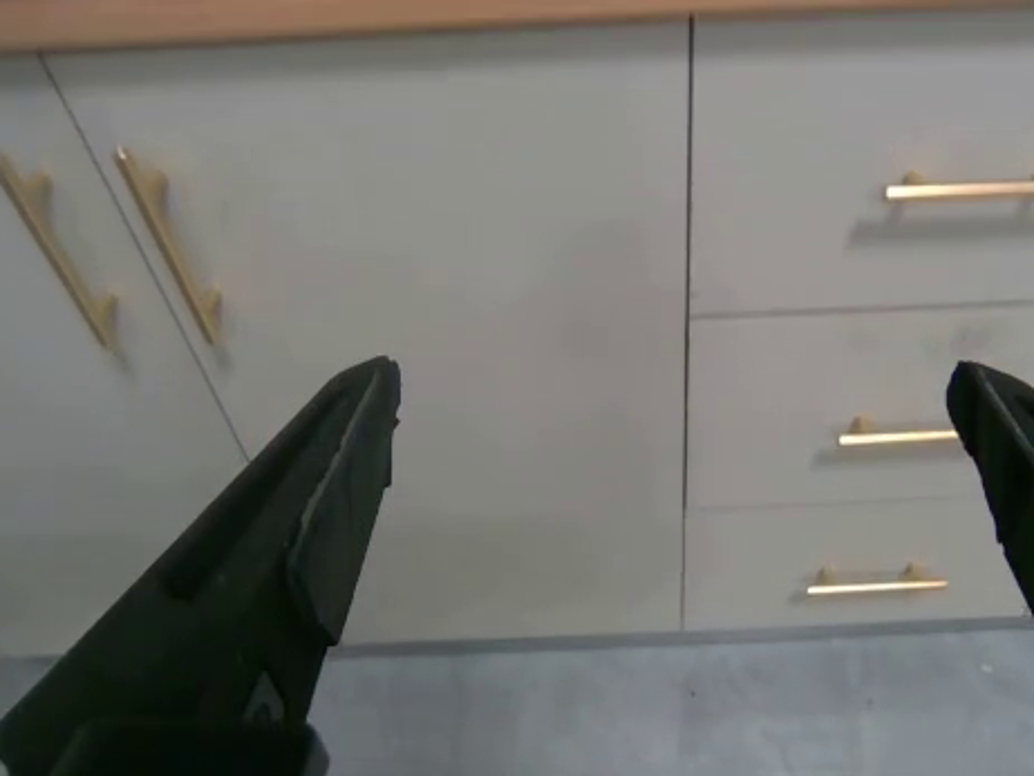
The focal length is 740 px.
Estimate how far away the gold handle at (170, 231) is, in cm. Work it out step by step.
Physical size: about 12.7 cm
Opposite edges: (137, 162), (218, 332)
Size in the image = sqrt((218 - 137)^2 + (332 - 162)^2) = 188 px
Depth = focal length * physical size / size in the image = 740 * 12.7 / 188 = 50.0 cm
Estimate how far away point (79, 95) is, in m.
0.427
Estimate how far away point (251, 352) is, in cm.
55.7
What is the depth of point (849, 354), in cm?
57.6
